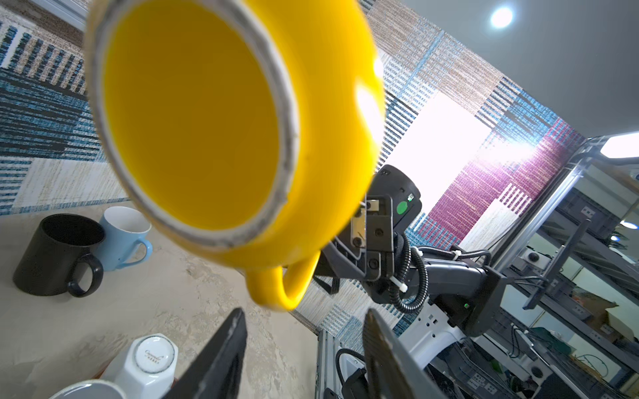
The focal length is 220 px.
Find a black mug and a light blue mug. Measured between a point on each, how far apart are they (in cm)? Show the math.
Black mug: at (55, 255), depth ≈ 34.0 cm
Light blue mug: at (124, 238), depth ≈ 43.0 cm
Difference in the image plane ≈ 3.4 cm
Depth difference = 43.0 − 34.0 = 9.0 cm
Distance = √(difference in the image plane² + depth difference²) = √(3.4² + 9.0²) = 9.6 cm
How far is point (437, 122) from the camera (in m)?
0.675
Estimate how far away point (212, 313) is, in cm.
53.6
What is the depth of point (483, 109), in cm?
66.1
